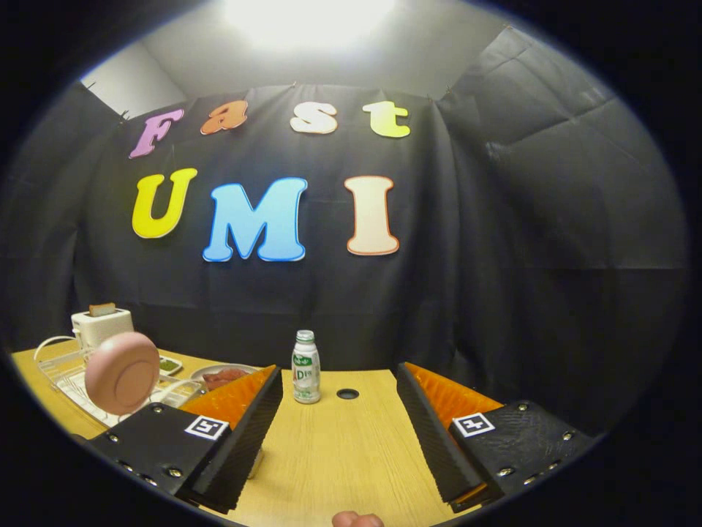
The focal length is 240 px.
distance camera to the wooden table at (342, 446) ... 11.4 in
distance camera to the spot at (192, 421) ... 2.2 in
closer to viewer the small white bottle at (306, 368) vs the spot at (330, 182) ... The small white bottle at (306, 368)
direct distance the small green dish at (169, 364)–the small white bottle at (306, 368) ... 17.4 in
depth of the spot at (349, 106) ... 31.0 in
the small green dish at (169, 364) distance from viewpoint ... 18.9 in
